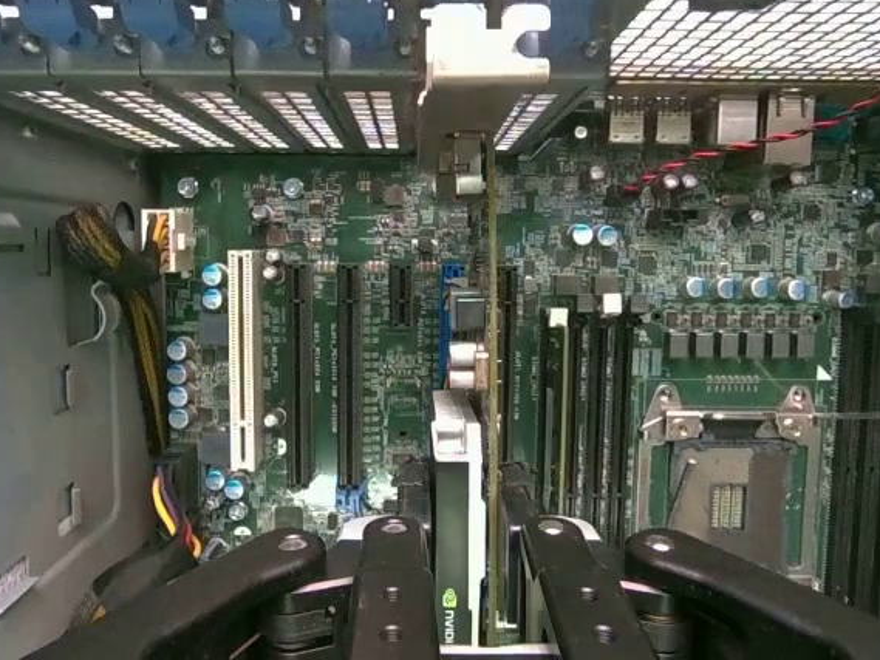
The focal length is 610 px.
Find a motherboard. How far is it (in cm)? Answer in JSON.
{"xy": [676, 303], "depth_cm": 24.6}
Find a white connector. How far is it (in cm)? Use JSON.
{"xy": [181, 241], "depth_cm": 22.2}
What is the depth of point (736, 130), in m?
0.21
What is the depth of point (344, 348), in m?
0.24
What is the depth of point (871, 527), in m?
0.25
